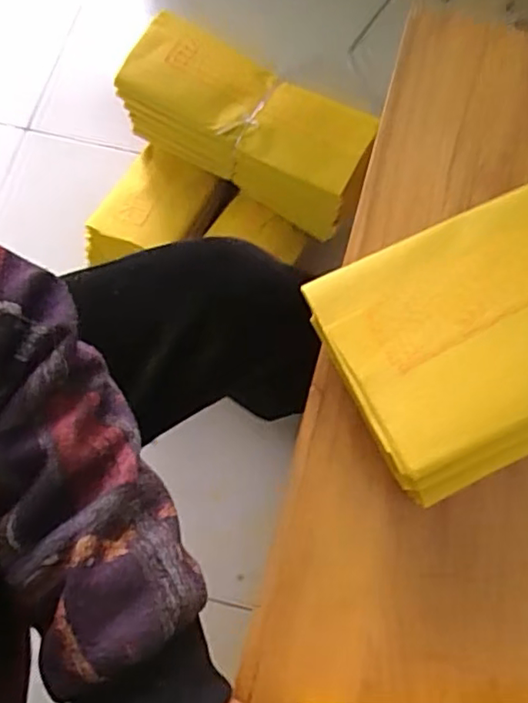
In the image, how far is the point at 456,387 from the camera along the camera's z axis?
1.049 ft

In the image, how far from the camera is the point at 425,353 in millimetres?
328

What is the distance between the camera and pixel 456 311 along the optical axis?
0.335 m

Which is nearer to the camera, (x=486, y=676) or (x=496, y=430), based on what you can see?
(x=496, y=430)

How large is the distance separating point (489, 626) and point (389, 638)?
0.056 meters

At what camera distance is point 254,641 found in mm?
357

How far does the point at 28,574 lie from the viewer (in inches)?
11.90

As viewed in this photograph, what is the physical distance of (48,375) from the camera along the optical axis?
0.303 metres

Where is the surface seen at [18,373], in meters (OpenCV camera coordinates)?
(-0.120, 0.010, 0.302)

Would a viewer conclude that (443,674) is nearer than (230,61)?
Yes

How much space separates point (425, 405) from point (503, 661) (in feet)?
0.503

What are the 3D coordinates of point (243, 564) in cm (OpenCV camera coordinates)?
(-2.5, 26.6, 80.1)

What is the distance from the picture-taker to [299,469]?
38.3 centimetres

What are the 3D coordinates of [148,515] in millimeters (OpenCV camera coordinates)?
(-60, 84, 326)

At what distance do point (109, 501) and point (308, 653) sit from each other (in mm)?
144

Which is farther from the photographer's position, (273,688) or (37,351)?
(273,688)

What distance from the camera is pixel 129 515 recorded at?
1.032 feet

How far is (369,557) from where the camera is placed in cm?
36.8

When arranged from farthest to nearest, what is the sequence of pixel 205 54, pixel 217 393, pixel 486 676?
1. pixel 205 54
2. pixel 217 393
3. pixel 486 676

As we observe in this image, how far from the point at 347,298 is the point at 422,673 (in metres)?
0.209

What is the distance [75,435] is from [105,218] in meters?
0.514

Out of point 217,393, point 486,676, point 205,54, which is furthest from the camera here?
point 205,54

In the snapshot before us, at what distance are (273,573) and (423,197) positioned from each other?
0.869ft
